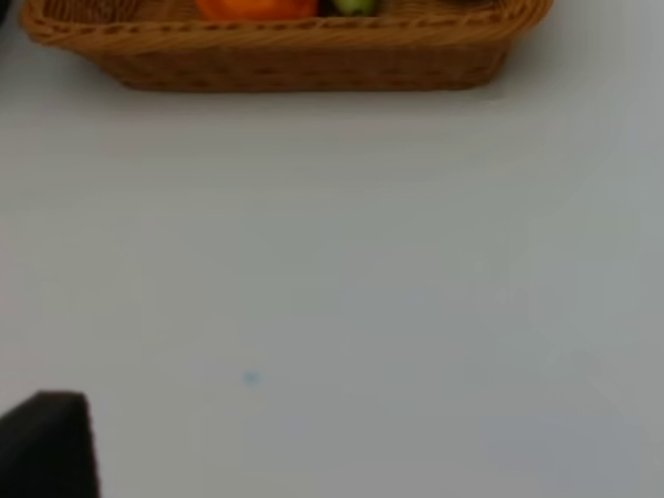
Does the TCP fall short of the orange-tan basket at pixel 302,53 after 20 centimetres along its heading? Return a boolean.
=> true
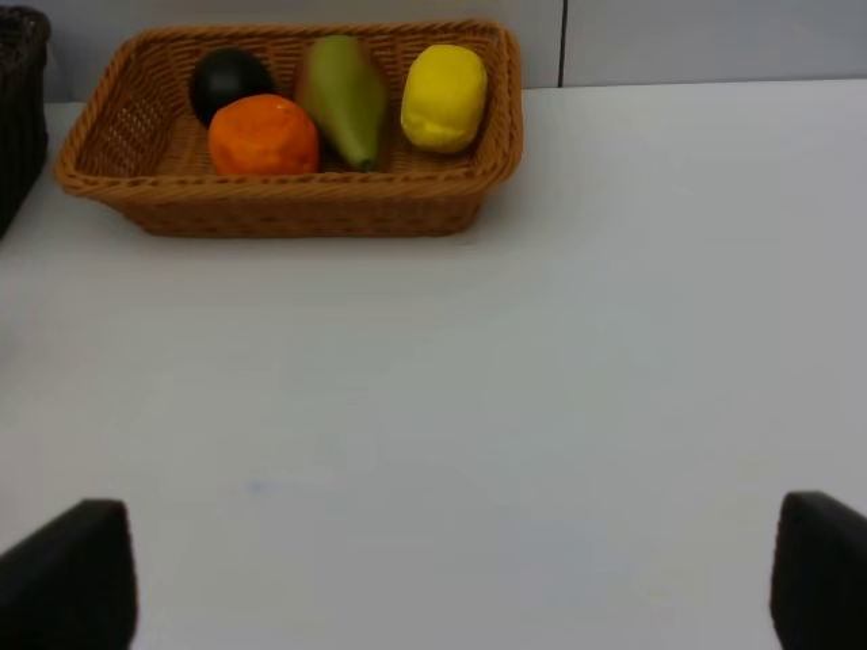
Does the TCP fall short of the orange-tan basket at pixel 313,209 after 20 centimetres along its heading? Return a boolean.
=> true
